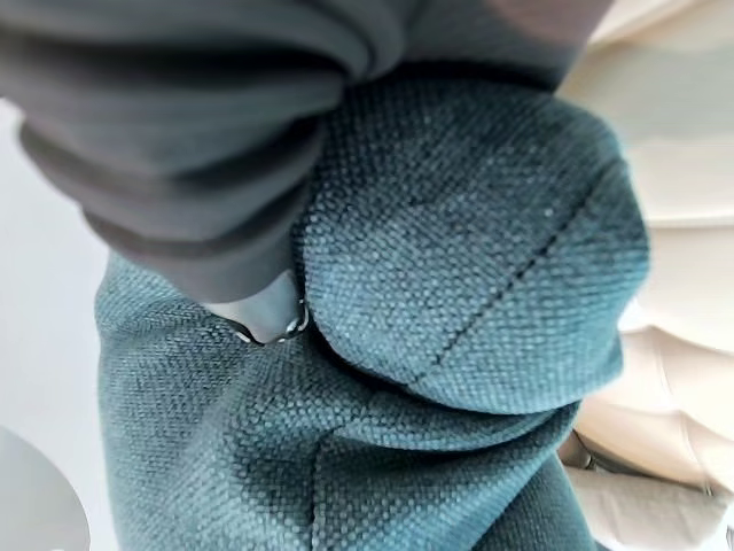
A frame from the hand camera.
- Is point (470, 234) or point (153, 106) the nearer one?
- Point (153, 106) is closest.
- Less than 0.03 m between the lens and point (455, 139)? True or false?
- false
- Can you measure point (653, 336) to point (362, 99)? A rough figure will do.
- Approximately 0.57 m.
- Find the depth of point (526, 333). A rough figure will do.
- About 0.07 m from the camera.
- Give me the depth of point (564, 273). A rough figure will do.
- Its depth is about 0.07 m.
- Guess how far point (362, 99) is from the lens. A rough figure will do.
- Point (362, 99) sits about 0.07 m away.
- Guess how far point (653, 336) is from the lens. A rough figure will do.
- Close to 0.47 m.
